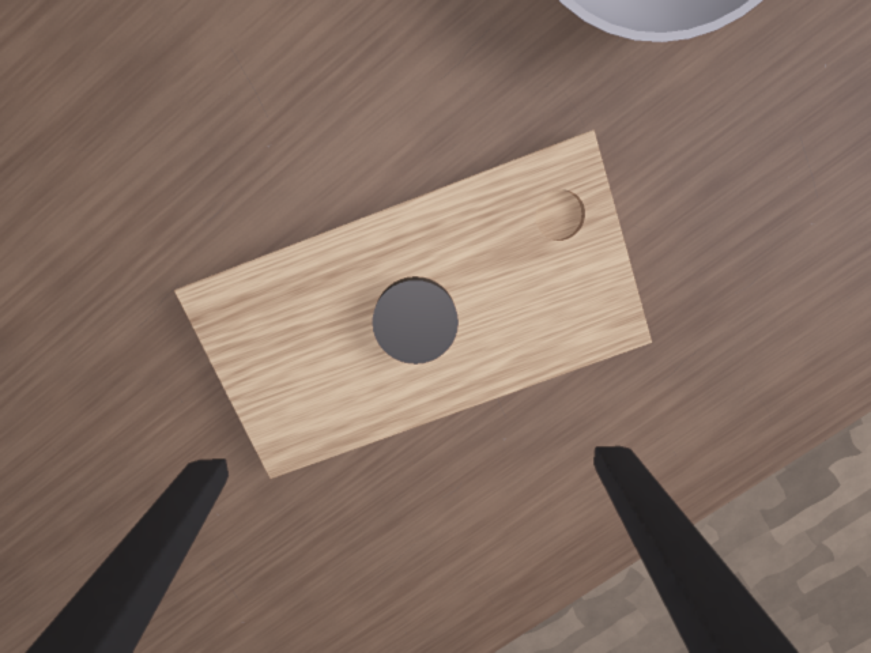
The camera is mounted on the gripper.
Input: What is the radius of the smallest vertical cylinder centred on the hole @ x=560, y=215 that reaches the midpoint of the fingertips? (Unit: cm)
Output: ~7 cm.
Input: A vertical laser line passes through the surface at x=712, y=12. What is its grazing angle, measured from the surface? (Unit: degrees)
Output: ~28 degrees.
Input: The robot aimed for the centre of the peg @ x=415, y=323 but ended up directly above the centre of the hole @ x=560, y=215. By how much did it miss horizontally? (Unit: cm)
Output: ~8 cm.
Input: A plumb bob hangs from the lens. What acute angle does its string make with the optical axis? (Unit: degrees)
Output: ~14 degrees.
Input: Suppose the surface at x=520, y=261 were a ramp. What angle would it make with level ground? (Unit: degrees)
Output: ~0 degrees.
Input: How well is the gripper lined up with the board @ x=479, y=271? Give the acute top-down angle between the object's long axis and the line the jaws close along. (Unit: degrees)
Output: ~19 degrees.
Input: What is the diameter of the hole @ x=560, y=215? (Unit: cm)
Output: ~2 cm.
